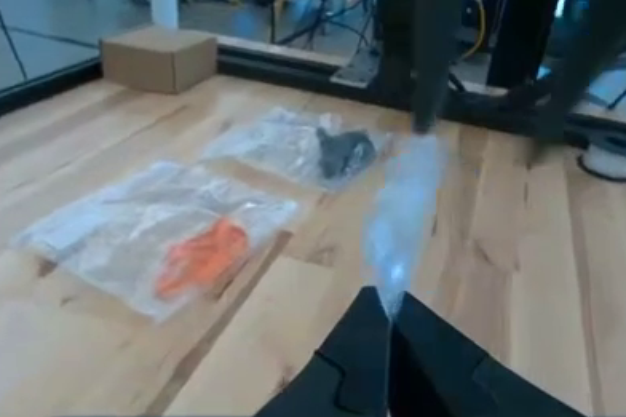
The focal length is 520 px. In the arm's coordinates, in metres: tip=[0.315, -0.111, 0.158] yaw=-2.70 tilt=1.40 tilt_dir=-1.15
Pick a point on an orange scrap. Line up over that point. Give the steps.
Orange scrap: at (208, 254)
Spot straight below the gripper: below the picture
Offset right in the picture: about -0.085 m
Offset up in the picture: about 0.228 m
Picture right, in the arm's axes = (cos(yaw), sin(yaw)) = (cos(-2.70), sin(-2.70)) = (-0.904, -0.427)
Picture up, in the arm's axes = (-sin(yaw), cos(yaw)) = (0.427, -0.904)
Move = offset right * picture right + offset up * picture up = -0.085 * (-0.904, -0.427) + 0.228 * (0.427, -0.904) = (0.174, -0.170) m
New position = tip + move = (0.315, -0.111) + (0.174, -0.170) = (0.489, -0.281) m
Distance to move = sqrt(0.174^2 + (-0.170)^2) = 0.243 m
Lined up already (within 0.02 m)? 0.243 >= 0.02, so no
